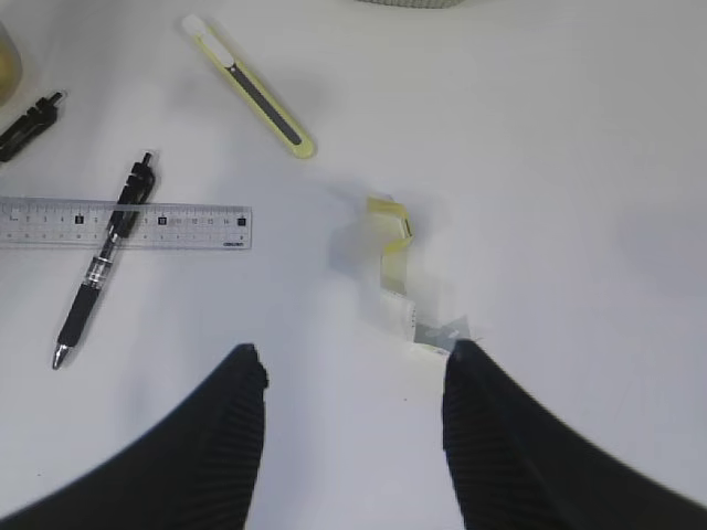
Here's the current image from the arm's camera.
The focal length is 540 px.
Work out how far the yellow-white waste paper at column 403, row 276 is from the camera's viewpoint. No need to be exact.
0.36 meters.
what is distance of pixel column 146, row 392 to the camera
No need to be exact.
0.34 meters.
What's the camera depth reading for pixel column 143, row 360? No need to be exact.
0.34 meters.
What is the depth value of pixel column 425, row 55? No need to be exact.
0.38 meters.
